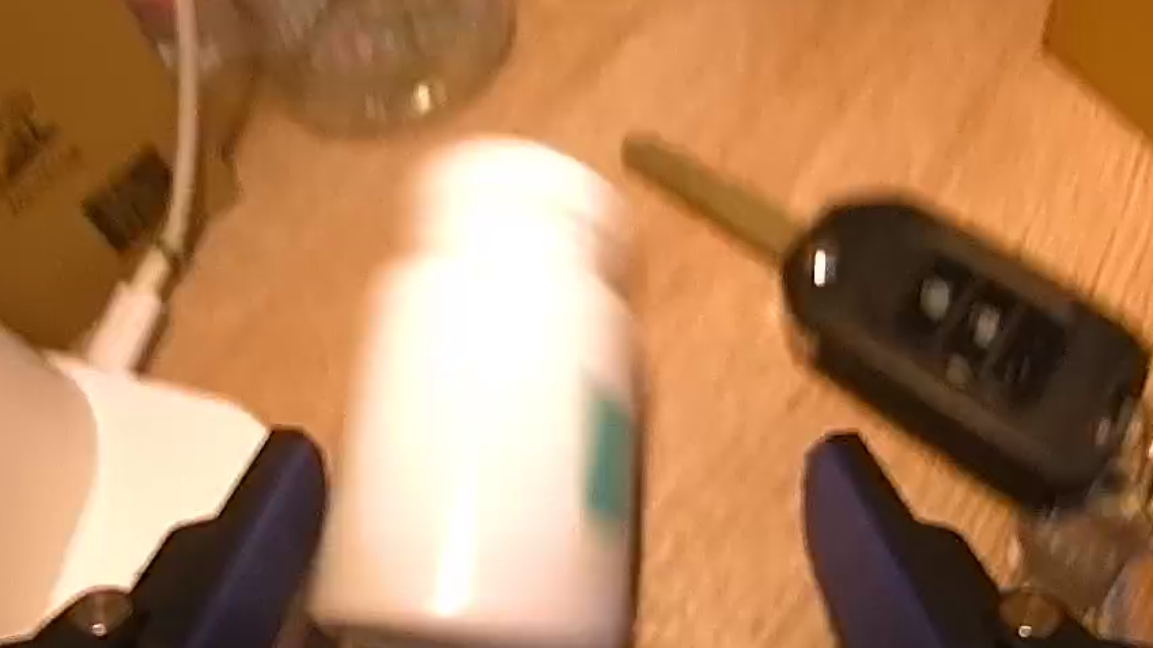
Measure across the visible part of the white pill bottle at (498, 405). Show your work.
Actual size ~ 4.0 cm
Edges: (354, 390), (643, 422)
Size in pixels = sqrt((643 - 354)**2 + (422 - 390)**2) = 291 px
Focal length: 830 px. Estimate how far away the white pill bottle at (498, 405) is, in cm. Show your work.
Depth = focal length * actual size / size in pixels = 830 * 4.0 / 291 = 11.4 cm
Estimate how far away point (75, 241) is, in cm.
15.8
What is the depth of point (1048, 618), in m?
0.07
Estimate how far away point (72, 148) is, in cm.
15.0
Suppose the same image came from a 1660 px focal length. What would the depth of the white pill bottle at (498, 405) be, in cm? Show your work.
Depth = focal length * actual size / size in pixels = 1660 * 4.0 / 291 = 22.8 cm
